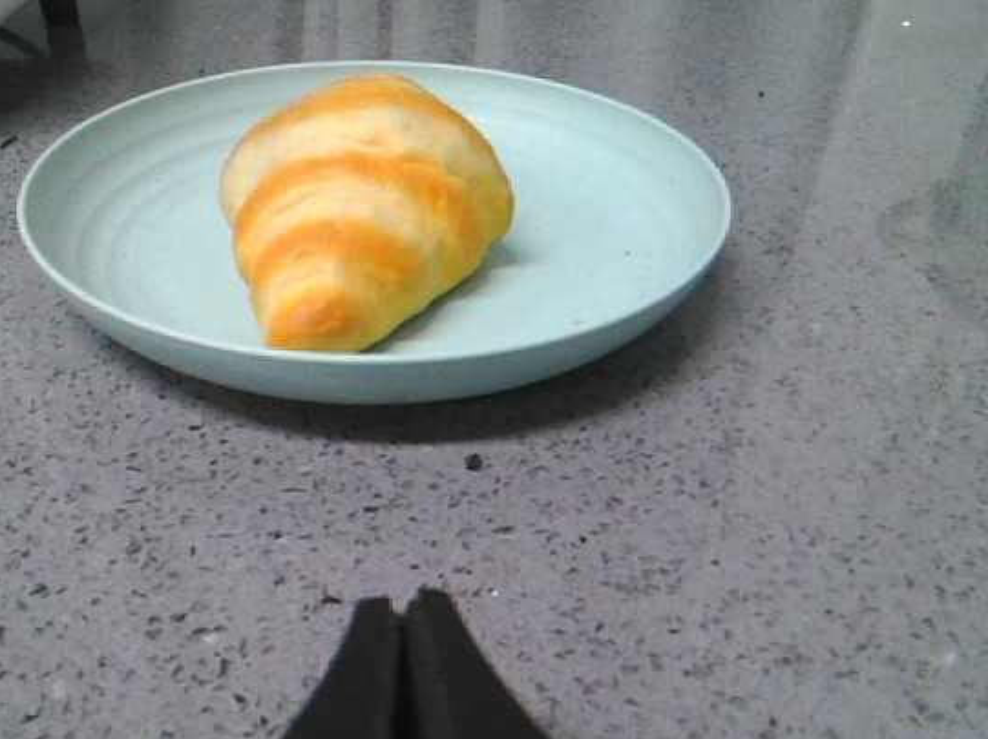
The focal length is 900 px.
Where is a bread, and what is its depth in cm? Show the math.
Location: (364, 196)
Opposite edges: (241, 272), (486, 142)
Span in pixels = sqrt((486 - 241)^2 + (272 - 142)^2) = 277 px
Actual span: about 7.6 cm
Distance = focal length * actual span / span in pixels = 900 * 7.6 / 277 = 24.7 cm
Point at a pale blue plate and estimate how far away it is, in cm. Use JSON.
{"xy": [620, 223], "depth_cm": 29.1}
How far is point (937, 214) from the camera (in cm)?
31.3
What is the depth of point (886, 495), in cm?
19.8
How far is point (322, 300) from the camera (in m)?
0.214
